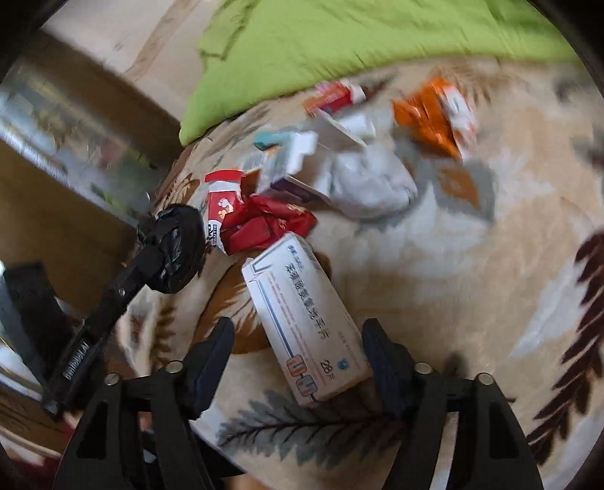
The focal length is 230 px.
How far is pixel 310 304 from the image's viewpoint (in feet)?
0.456

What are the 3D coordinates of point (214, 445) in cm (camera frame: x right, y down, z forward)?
(-8.2, 18.1, 16.3)

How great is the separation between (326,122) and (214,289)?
0.638 feet

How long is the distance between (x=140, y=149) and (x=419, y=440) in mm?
1238

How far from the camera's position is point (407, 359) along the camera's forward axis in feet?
0.258

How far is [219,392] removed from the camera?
0.176 meters

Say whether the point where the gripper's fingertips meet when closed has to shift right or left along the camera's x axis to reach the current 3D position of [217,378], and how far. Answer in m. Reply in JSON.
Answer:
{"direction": "left", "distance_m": 0.035}

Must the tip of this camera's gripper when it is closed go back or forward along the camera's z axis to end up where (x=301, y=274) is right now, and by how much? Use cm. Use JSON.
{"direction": "forward", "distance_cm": 1.9}

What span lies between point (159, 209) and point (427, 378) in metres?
0.655

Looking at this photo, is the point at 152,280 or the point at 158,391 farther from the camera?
the point at 152,280

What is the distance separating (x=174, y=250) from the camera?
0.149 meters

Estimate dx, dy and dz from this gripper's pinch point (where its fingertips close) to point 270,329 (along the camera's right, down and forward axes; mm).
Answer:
(-19, 8, 16)

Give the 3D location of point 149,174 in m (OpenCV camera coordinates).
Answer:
(-0.700, -0.408, 0.875)

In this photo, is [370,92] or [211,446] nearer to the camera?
[211,446]

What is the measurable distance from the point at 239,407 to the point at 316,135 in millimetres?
208

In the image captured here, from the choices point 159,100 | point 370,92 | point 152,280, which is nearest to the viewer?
point 152,280

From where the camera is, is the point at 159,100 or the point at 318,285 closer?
the point at 318,285

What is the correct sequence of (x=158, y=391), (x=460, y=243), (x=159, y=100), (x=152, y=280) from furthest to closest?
(x=159, y=100) > (x=152, y=280) > (x=460, y=243) > (x=158, y=391)

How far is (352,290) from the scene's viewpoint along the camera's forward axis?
6.00 inches

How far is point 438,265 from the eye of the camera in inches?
4.88

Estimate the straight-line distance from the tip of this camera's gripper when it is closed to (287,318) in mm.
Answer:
15

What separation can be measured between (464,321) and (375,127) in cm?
21.2

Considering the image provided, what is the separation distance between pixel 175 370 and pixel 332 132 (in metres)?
0.144

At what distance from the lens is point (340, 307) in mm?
132

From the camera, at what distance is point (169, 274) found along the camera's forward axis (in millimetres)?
150

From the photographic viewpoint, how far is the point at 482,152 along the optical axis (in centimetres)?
12.7

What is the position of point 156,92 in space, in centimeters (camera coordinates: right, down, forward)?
(-72.1, -86.1, 78.2)
